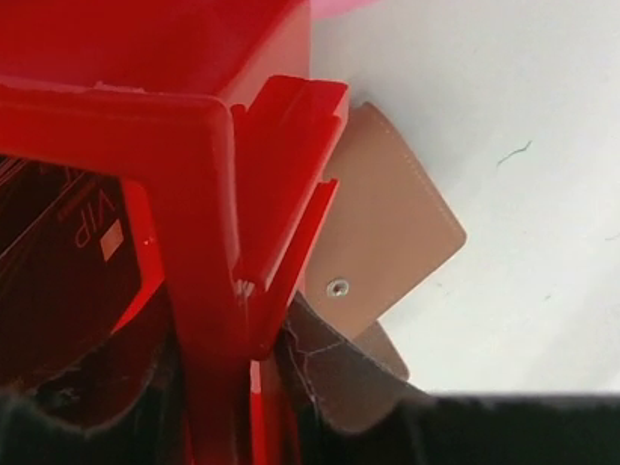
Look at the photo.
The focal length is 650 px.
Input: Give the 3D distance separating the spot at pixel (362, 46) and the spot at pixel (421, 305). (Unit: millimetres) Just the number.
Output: 143
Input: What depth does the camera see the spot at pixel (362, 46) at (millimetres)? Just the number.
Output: 232
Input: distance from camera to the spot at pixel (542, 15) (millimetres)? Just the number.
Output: 258
